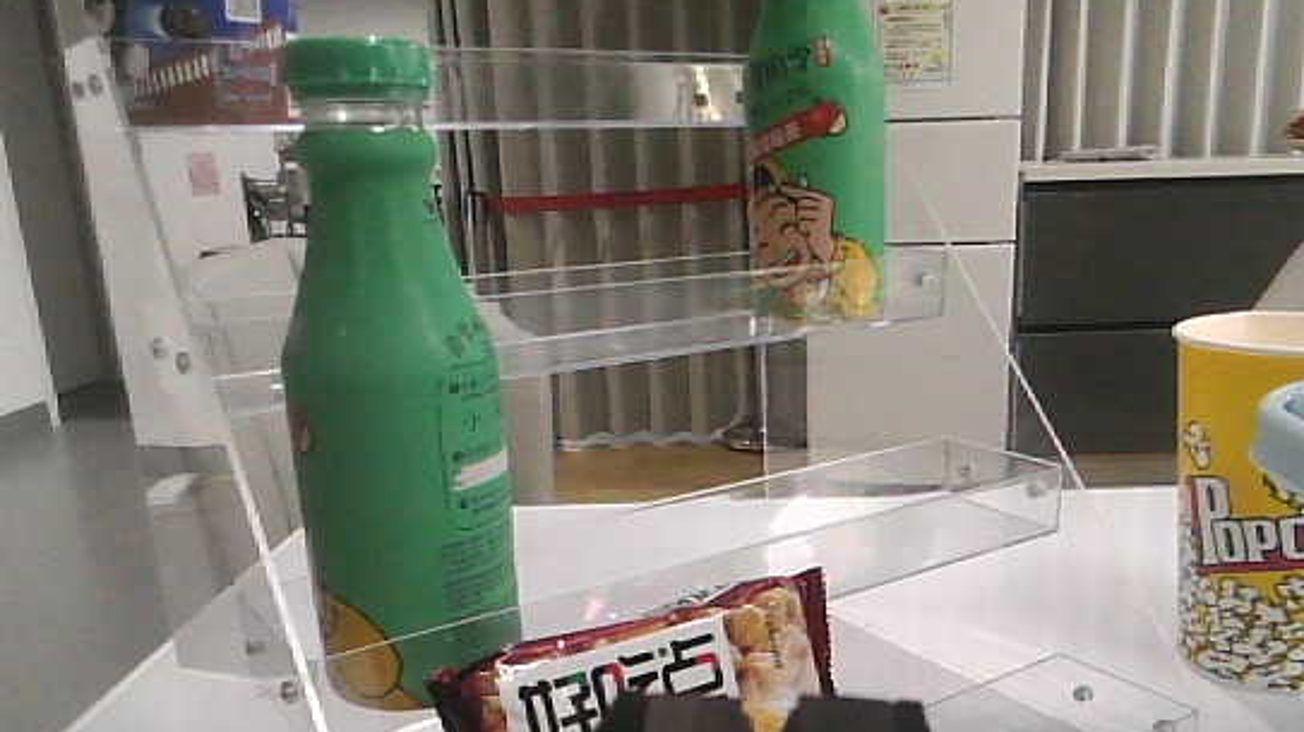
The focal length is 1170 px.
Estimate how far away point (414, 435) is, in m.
0.357
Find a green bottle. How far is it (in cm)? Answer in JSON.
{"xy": [392, 380], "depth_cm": 35.0}
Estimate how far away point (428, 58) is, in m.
0.348
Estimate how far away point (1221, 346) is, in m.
0.558
